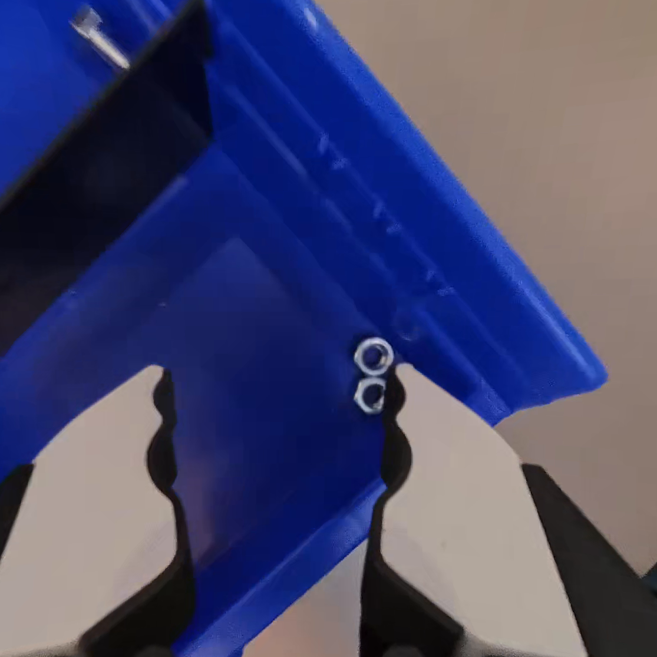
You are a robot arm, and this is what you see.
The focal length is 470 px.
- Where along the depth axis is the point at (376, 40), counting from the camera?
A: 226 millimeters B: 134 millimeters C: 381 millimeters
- A
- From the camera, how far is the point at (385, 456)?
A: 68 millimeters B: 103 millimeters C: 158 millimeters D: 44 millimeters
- B
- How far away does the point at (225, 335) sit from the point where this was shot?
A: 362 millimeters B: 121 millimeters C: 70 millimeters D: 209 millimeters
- D
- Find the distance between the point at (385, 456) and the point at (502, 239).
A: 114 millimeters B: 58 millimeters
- B
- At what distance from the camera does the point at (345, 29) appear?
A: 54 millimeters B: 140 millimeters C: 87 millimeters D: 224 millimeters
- D
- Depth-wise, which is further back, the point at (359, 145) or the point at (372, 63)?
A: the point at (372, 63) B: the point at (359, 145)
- A
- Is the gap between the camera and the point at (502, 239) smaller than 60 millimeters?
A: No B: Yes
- A
